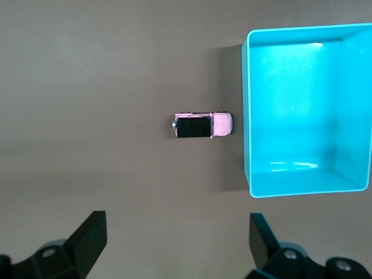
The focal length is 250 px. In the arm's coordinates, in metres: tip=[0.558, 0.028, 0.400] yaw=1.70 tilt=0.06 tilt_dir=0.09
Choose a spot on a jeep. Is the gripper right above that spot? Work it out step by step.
Jeep: pixel (202, 126)
Where the gripper would land: (189, 126)
Gap right in the picture ≈ 0.026 m
Gap up in the picture ≈ 0.001 m
Picture right, in the arm's axes = (cos(yaw), sin(yaw)) = (cos(1.70), sin(1.70)) = (-0.129, 0.992)
Picture up, in the arm's axes = (-sin(yaw), cos(yaw)) = (-0.992, -0.129)
Move = gap right * picture right + gap up * picture up = 0.026 * (-0.129, 0.992) + 0.001 * (-0.992, -0.129) = (-0.004, 0.026) m
New position = tip + move = (0.558, 0.028) + (-0.004, 0.026) = (0.554, 0.054) m
Distance to move = sqrt((-0.004)^2 + 0.026^2) = 0.026 m
Lined up (within 0.02 m)? 0.026 >= 0.02, so no
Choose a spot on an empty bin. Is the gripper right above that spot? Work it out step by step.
Empty bin: pixel (247, 114)
Where the gripper would land: (189, 126)
Gap right in the picture ≈ 0.113 m
Gap up in the picture ≈ 0.027 m
Picture right, in the arm's axes = (cos(yaw), sin(yaw)) = (cos(1.70), sin(1.70)) = (-0.129, 0.992)
Picture up, in the arm's axes = (-sin(yaw), cos(yaw)) = (-0.992, -0.129)
Move = gap right * picture right + gap up * picture up = 0.113 * (-0.129, 0.992) + 0.027 * (-0.992, -0.129) = (-0.041, 0.109) m
New position = tip + move = (0.558, 0.028) + (-0.041, 0.109) = (0.517, 0.137) m
Distance to move = sqrt((-0.041)^2 + 0.109^2) = 0.116 m
Lined up (within 0.02 m)? 0.116 >= 0.02, so no
